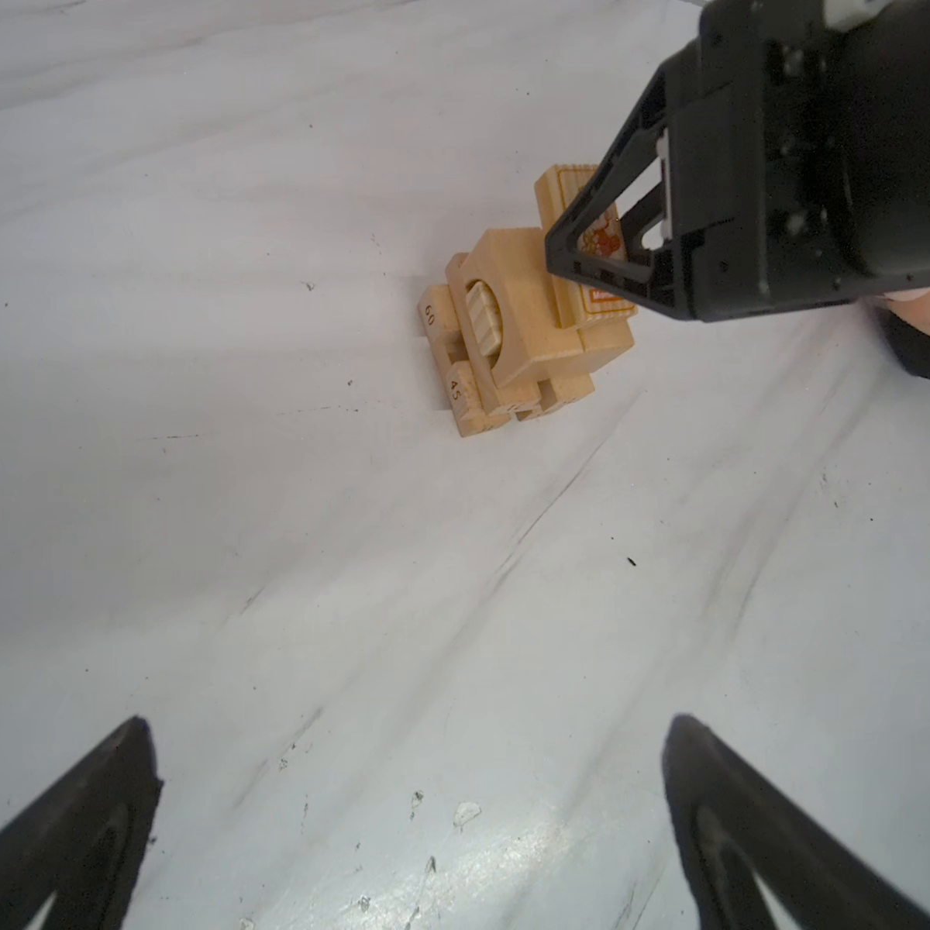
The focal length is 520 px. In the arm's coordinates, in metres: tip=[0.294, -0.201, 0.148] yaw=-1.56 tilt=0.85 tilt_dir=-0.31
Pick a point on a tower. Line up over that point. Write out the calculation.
Tower: at (514, 354)
Going straight down, the gripper lands at: (294, 689)
Offset right in the image: about 0.074 m
Offset up in the image: about 0.126 m
Image right, in the arm's axes = (cos(yaw), sin(yaw)) = (cos(-1.56), sin(-1.56)) = (0.011, -1.000)
Image up, in the arm's axes = (-sin(yaw), cos(yaw)) = (1.000, 0.011)
Move = offset right * image right + offset up * image up = 0.074 * (0.011, -1.000) + 0.126 * (1.000, 0.011) = (0.127, -0.073) m
Target = tip + move = (0.294, -0.201) + (0.127, -0.073) = (0.421, -0.274) m
Distance to move = sqrt(0.127^2 + (-0.073)^2) = 0.146 m
Lined up to begin with (within 0.02 m)? 0.146 >= 0.02, so no
